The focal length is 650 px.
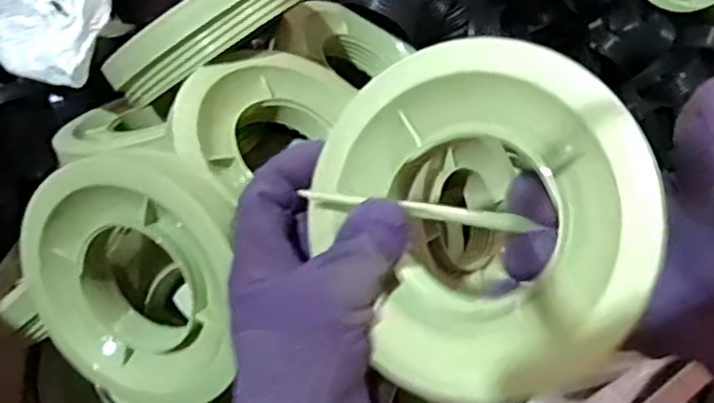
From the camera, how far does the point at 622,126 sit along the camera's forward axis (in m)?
0.221

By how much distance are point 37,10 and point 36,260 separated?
6.89 inches

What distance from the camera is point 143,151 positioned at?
0.324 m

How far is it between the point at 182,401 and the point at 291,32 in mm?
259

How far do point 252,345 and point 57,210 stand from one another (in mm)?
136

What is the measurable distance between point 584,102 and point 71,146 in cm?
31.2

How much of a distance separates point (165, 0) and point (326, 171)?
0.301 m

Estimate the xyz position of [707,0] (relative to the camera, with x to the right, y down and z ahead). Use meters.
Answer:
(0.345, -0.198, 0.636)

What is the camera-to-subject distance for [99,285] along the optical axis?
350 millimetres

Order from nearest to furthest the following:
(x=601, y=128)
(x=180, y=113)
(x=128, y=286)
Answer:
(x=601, y=128) < (x=180, y=113) < (x=128, y=286)

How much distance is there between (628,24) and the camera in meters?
0.711

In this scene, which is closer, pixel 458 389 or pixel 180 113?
pixel 458 389

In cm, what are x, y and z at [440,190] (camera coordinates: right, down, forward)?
(5.4, -0.7, 42.3)

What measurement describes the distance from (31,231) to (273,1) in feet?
0.643

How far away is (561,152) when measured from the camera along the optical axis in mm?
237

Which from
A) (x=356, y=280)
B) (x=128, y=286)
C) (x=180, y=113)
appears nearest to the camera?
(x=356, y=280)

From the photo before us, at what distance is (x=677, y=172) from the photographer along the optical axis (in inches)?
10.25

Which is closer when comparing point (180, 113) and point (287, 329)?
point (287, 329)

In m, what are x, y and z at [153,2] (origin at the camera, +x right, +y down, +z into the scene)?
(-0.154, -0.150, 0.495)

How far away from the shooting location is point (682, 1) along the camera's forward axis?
65.6 centimetres

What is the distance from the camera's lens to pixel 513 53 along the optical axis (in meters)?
0.236

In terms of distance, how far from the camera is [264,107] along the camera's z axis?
1.258 ft

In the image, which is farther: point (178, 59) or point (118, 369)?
point (178, 59)
